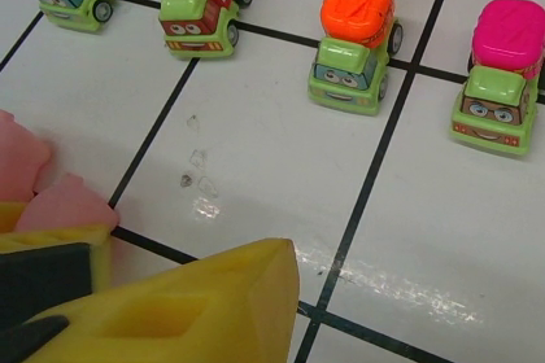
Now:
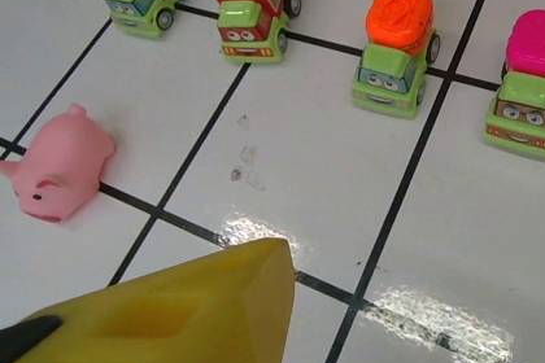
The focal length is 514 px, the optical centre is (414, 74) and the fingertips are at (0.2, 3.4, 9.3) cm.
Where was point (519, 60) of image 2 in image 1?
[486, 53]
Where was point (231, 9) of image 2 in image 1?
[173, 1]
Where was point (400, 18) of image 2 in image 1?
[357, 9]
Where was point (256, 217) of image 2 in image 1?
[209, 226]
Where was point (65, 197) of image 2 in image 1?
out of view
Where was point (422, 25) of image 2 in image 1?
[382, 15]
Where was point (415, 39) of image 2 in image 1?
[375, 31]
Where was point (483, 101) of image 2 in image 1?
[449, 95]
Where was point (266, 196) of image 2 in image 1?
[220, 203]
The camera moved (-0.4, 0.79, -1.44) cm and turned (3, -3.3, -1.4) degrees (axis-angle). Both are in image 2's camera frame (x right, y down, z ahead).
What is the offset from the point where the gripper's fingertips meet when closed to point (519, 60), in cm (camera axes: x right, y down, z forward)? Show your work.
Match in image 1: (486, 53)
Lens distortion: small
Corrected for the turn = (486, 53) rotated by (-3, 3.3, 1.4) degrees = (517, 82)
Parallax in y = 82 − 60 = 22 px
Pixels from centre = 82 − 74 = 8 px
Depth = (focal length × move down − pixels from centre × move ahead) / parallax = (514 × 0.79 − 8 × (-1.44)) / 22 = (406.06 − (-11.52)) / 22 = 417.58 / 22 = 19.0 cm
Right of the camera = (x − centre x) × depth / focal length = (519 − 414) × 19.0 / 514 = 3.9 cm
Down from the camera = (y − centre y) × depth / focal length = (60 − 74) × 19.0 / 514 = -0.5 cm
From the fingertips = (right, down, depth) − fingertips = (3.9, -0.5, 19.0) − (0.2, 3.4, 9.3) = (3.7, -3.9, 9.7) cm
Would closing now pinch that exact spot? no
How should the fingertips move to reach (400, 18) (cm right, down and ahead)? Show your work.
Match in image 1: (357, 9)
Lens distortion: small
Corrected for the turn = (357, 9) rotated by (-3, 3.3, 1.4) degrees = (388, 35)
Parallax in y = 35 − 18 = 17 px
Pixels from centre = 35 − 74 = -39 px
Depth = (focal length × move down − pixels from centre × move ahead) / parallax = (514 × 0.79 − (-39) × (-1.44)) / 17 = (406.06 − 56.16) / 17 = 349.9 / 17 = 20.6 cm
Right of the camera = (x − centre x) × depth / focal length = (400 − 414) × 20.6 / 514 = -0.6 cm
Down from the camera = (y − centre y) × depth / focal length = (18 − 74) × 20.6 / 514 = -2.2 cm
From the fingertips = (right, down, depth) − fingertips = (-0.6, -2.2, 20.6) − (0.2, 3.4, 9.3) = (-0.8, -5.6, 11.3) cm
Would closing now pinch that exact spot? no
